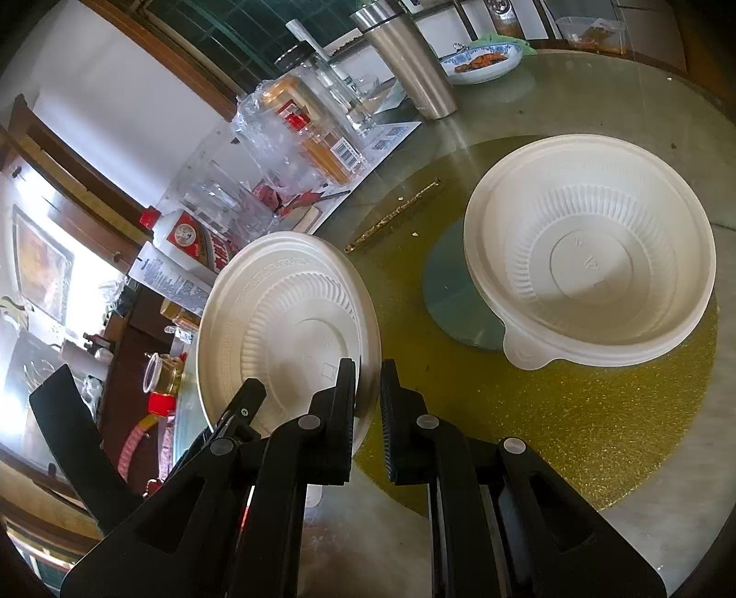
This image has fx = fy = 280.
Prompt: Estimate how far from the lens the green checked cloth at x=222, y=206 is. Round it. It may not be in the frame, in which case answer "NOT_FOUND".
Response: NOT_FOUND

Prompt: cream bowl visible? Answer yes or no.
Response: Yes.

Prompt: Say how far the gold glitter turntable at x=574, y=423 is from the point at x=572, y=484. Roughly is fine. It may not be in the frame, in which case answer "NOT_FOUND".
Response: Somewhere around 34 millimetres.

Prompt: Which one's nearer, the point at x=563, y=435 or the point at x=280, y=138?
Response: The point at x=563, y=435 is closer to the camera.

